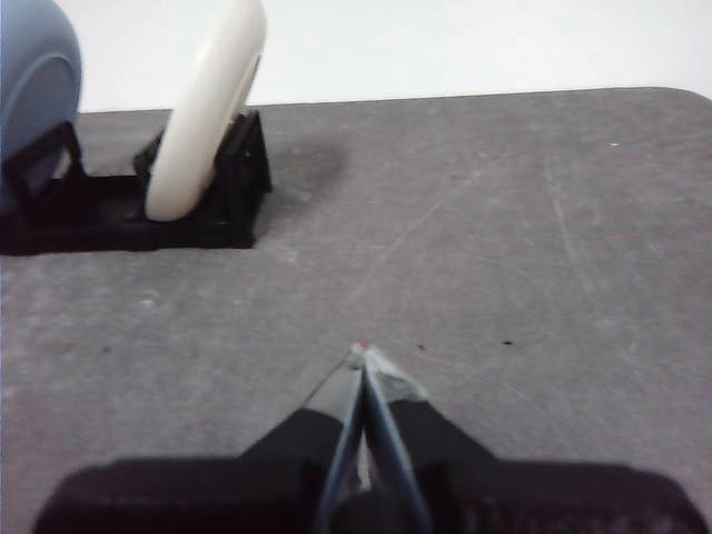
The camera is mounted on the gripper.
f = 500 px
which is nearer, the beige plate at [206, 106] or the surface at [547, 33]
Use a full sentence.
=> Comparing how far the beige plate at [206, 106] and the surface at [547, 33] are from the camera, the nearer is the beige plate at [206, 106].
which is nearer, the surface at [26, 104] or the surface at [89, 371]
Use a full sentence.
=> Comparing how far the surface at [26, 104] and the surface at [89, 371] are from the camera, the nearer is the surface at [89, 371].
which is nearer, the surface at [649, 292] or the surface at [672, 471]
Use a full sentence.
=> Comparing how far the surface at [649, 292] and the surface at [672, 471] are from the camera, the nearer is the surface at [672, 471].
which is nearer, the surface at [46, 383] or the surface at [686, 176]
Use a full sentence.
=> Comparing how far the surface at [46, 383] and the surface at [686, 176] are from the camera, the nearer is the surface at [46, 383].
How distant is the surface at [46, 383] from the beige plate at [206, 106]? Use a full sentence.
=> The distance separating the beige plate at [206, 106] and the surface at [46, 383] is roughly 19.2 centimetres.
